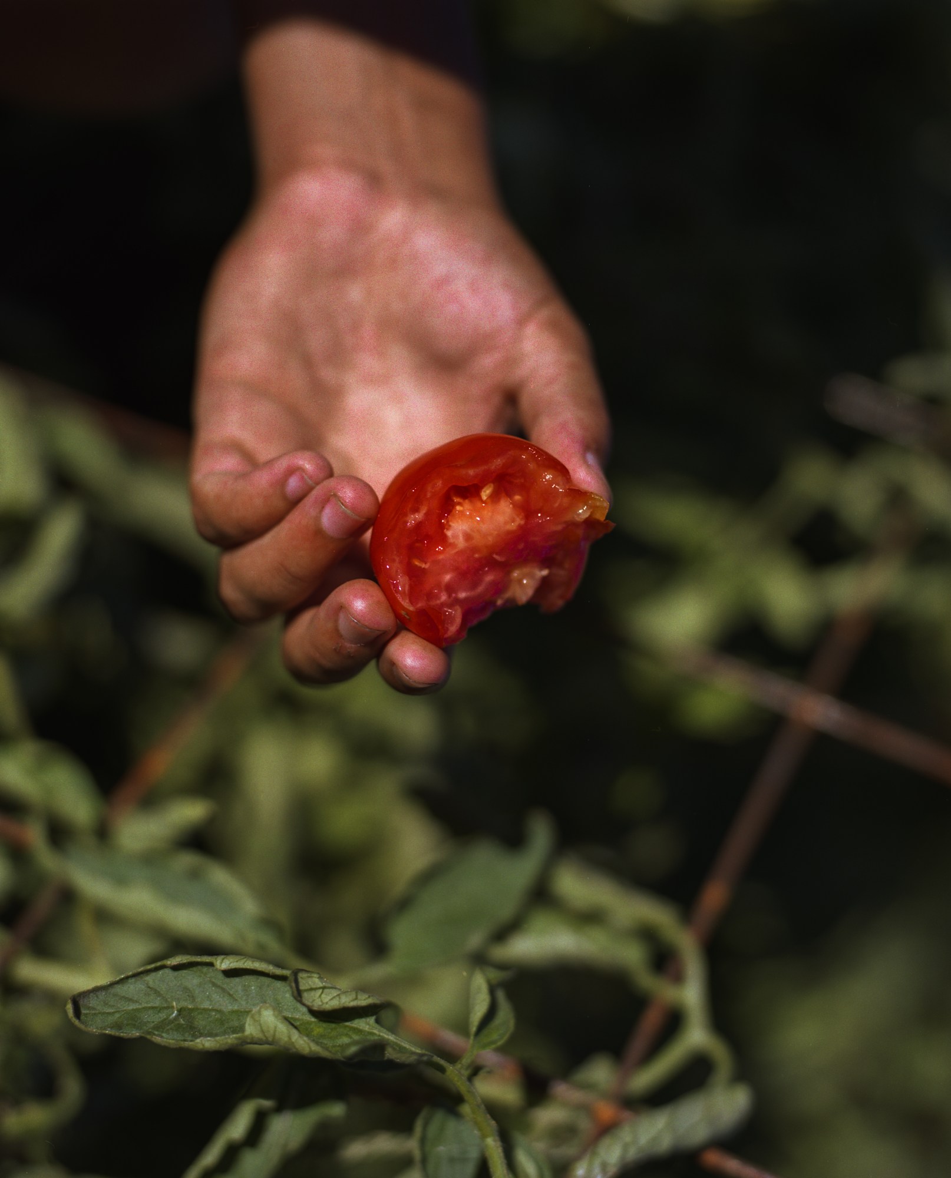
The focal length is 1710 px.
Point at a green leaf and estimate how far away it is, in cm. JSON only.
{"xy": [226, 1013], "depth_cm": 33.6}
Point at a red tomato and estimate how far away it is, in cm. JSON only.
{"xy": [481, 535], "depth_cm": 38.3}
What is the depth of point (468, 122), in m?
0.47
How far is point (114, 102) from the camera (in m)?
0.55
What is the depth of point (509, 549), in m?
0.38
